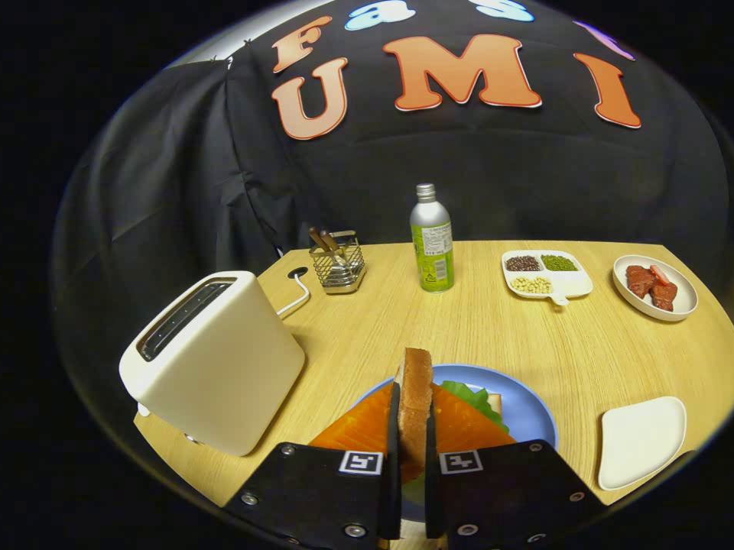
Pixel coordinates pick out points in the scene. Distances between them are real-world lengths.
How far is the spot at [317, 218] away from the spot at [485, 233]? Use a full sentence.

The Euclidean distance from the spot at [317, 218] to the spot at [485, 233] measures 568 millimeters.

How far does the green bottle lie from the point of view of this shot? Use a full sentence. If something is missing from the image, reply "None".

The green bottle appears at a camera distance of 376 millimeters.

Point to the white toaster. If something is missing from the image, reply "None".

[215, 359]

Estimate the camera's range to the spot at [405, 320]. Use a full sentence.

Seen from the camera, the spot at [405, 320] lies at a depth of 371 millimeters.

